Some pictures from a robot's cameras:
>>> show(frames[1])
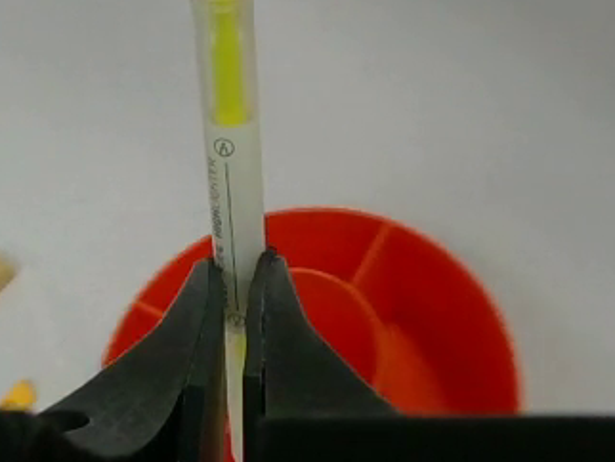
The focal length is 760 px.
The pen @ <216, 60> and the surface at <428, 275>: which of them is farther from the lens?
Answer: surface at <428, 275>
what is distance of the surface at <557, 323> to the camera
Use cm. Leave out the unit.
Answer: 36.3
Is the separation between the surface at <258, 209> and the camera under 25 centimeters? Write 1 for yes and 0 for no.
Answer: 1
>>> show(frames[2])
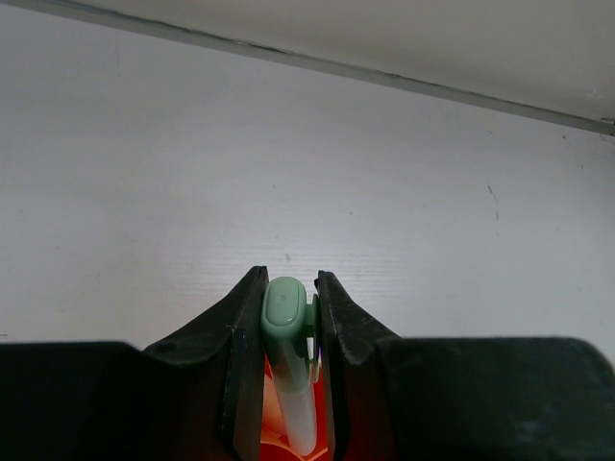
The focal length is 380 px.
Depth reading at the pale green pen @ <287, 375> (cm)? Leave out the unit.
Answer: 12.6
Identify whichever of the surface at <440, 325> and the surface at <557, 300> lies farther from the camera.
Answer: surface at <557, 300>
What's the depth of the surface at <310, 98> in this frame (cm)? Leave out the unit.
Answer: 38.3
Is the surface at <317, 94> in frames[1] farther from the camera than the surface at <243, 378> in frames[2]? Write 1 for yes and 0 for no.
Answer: 1
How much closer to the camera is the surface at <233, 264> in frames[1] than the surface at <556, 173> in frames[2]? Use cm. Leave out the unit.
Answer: 33.7
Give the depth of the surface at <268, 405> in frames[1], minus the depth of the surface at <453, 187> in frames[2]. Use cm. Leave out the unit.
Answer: -32.7
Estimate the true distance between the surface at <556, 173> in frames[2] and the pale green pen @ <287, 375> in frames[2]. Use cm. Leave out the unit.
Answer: 48.8
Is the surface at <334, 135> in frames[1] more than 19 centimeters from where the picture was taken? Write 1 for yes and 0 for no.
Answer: 1
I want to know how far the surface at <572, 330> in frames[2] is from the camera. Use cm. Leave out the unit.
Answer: 39.5
